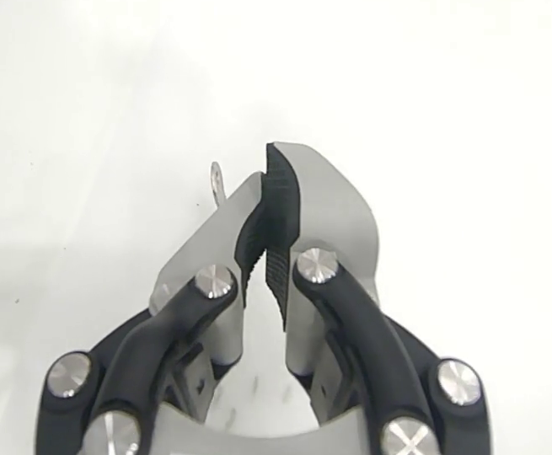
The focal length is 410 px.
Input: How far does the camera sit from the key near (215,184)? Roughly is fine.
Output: ~18 cm.
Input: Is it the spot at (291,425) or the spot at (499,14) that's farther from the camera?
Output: The spot at (499,14).
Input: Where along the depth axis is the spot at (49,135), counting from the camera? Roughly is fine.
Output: ~17 cm.
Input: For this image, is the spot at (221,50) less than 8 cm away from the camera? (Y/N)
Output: N.
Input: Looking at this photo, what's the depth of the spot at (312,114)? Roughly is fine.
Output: ~20 cm.
